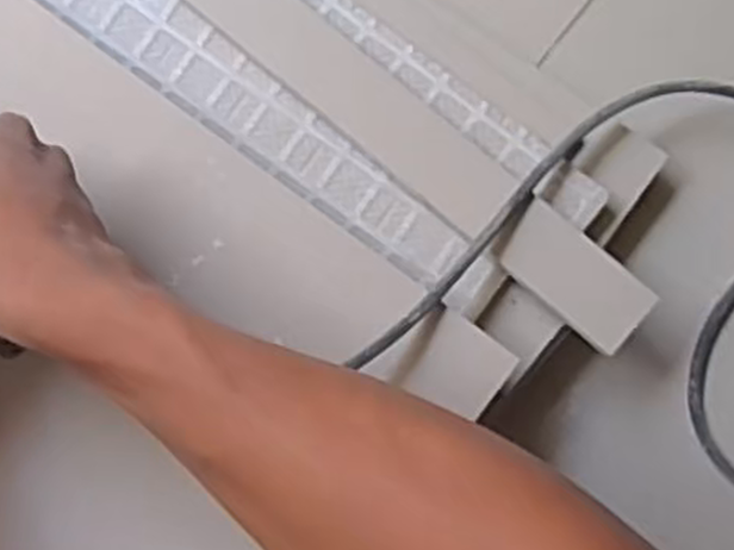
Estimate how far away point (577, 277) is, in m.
0.463
